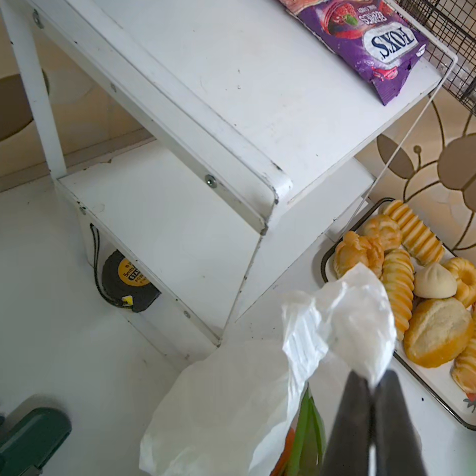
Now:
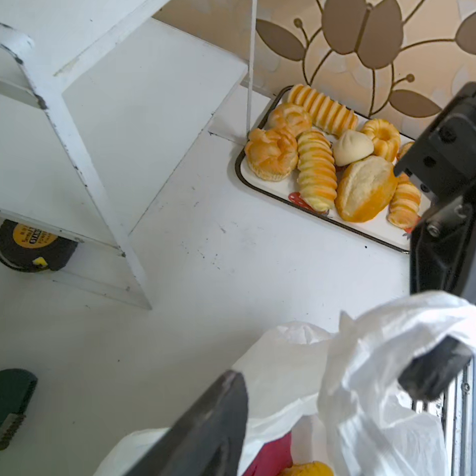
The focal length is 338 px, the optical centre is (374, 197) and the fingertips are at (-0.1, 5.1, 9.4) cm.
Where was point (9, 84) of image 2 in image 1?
[247, 206]
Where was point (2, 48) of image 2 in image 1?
[270, 189]
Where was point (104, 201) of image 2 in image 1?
[240, 303]
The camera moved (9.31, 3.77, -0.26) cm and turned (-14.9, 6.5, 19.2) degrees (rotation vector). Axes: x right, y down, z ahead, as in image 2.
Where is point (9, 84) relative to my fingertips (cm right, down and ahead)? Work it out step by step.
Match in image 1: (247, 206)
Lens distortion: small
Corrected for the turn = (247, 206) rotated by (14.9, -6.5, -19.2) degrees = (196, 168)
Parallax in x = 196 - 9 = 187 px
Pixels from centre = 196 - 374 = -178 px
Depth = (focal length * move right - pixels from centre * move ahead) / parallax = (338 * 9.31 - (-178) * (-0.26)) / 187 = (3146.78 - 46.28) / 187 = 3100.5 / 187 = 16.6 cm
Right of the camera: about -18.0 cm
Down from the camera: about -5.2 cm
From the fingertips = (right, down, depth) - fingertips = (-18.0, -5.2, 16.6) - (-0.1, 5.1, 9.4) = (-17.9, -10.3, 7.2) cm
If I closed now, would that point be between the fingertips? no
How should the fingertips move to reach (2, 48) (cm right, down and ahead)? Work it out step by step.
Match in image 1: (270, 189)
Lens distortion: small
Corrected for the turn = (270, 189) rotated by (14.9, -6.5, -19.2) degrees = (211, 143)
Parallax in x = 211 - 2 = 209 px
Pixels from centre = 211 - 374 = -163 px
Depth = (focal length * move right - pixels from centre * move ahead) / parallax = (338 * 9.31 - (-163) * (-0.26)) / 209 = (3146.78 - 42.38) / 209 = 3104.4 / 209 = 14.9 cm
Right of the camera: about -16.4 cm
Down from the camera: about -6.2 cm
From the fingertips = (right, down, depth) - fingertips = (-16.4, -6.2, 14.9) - (-0.1, 5.1, 9.4) = (-16.3, -11.3, 5.5) cm
If I closed now, would that point be between the fingertips? no
